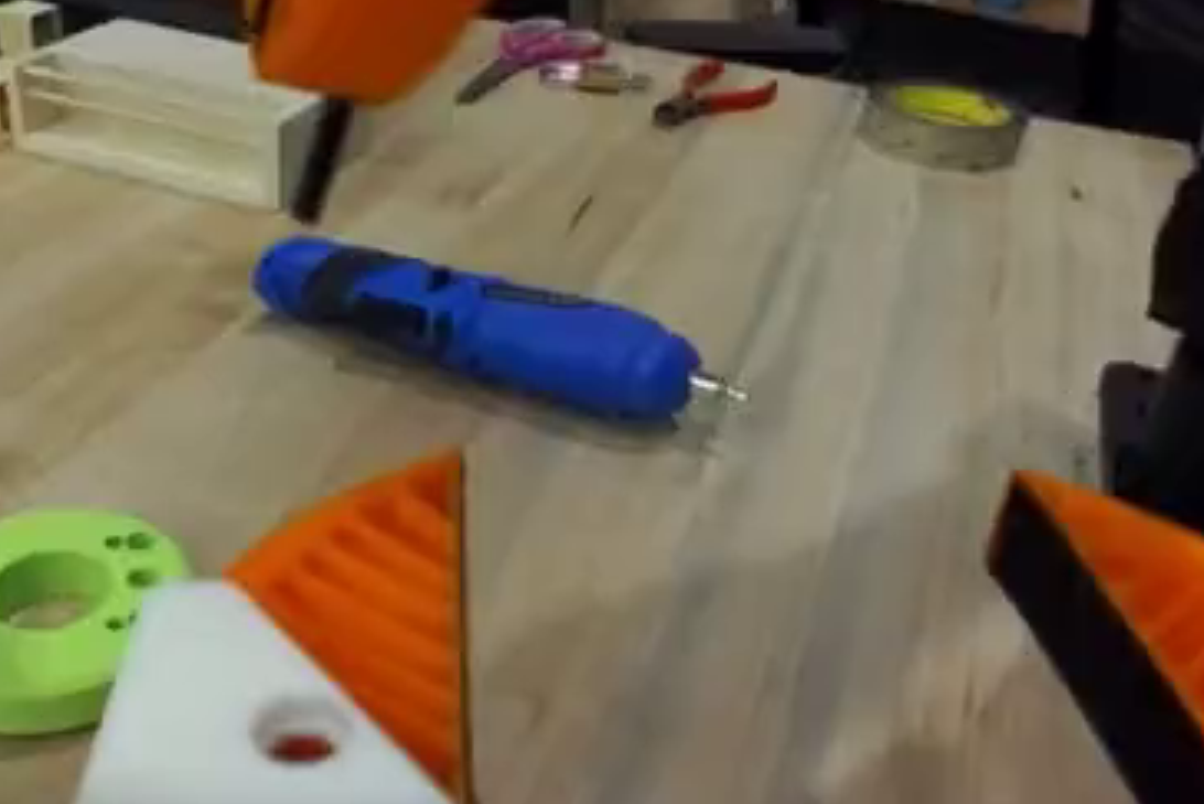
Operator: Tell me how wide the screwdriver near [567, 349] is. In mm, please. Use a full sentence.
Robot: Side to side, the width of the screwdriver near [567, 349] is about 41 mm.
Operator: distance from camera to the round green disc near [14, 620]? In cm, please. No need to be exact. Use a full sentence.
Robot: The distance from the camera to the round green disc near [14, 620] is 39 cm.
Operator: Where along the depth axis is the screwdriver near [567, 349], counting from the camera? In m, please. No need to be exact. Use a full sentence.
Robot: The estimated depth of the screwdriver near [567, 349] from the camera is 0.50 m.
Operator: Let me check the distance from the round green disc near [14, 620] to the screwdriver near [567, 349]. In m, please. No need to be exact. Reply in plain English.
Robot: Straight-line distance, the round green disc near [14, 620] to the screwdriver near [567, 349]: 0.24 m.
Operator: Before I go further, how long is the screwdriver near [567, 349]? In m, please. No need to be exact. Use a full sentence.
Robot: The estimated length of the screwdriver near [567, 349] is 0.23 m.
